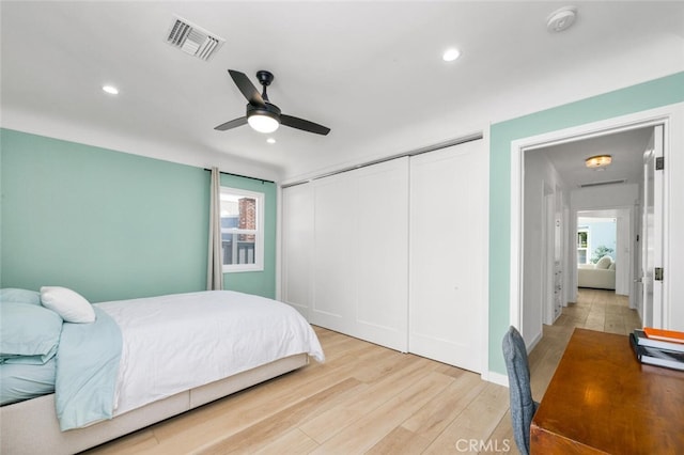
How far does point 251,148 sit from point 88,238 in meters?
2.25

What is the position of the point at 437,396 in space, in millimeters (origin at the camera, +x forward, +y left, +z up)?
(2443, -802, -1420)

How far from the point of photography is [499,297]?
2695mm

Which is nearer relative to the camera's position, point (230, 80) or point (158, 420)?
point (158, 420)

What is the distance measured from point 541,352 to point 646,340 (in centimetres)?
253

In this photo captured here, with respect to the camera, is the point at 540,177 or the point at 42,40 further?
the point at 540,177

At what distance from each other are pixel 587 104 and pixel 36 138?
207 inches

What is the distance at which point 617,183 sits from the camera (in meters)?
6.24

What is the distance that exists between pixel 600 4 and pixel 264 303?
3.24 meters

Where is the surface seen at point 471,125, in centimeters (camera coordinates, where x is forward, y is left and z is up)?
(290, -129, 102)

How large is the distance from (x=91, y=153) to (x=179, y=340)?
2769 mm

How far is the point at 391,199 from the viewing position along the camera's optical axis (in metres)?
3.66

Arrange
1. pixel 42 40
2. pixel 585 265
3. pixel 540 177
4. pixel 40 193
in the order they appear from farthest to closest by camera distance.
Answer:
pixel 585 265, pixel 540 177, pixel 40 193, pixel 42 40

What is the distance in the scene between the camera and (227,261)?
4719 mm

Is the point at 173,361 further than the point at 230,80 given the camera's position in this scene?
No

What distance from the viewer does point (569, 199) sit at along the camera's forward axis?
6711mm

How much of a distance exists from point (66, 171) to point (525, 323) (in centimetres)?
548

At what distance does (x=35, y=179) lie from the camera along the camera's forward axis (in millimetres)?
3107

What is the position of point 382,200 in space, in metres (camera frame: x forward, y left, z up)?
(3.77, -0.52, 0.35)

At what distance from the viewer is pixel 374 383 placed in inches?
105

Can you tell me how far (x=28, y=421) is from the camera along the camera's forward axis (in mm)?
1602

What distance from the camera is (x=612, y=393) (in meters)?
1.03

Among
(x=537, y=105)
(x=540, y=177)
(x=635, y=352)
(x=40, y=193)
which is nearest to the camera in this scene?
(x=635, y=352)
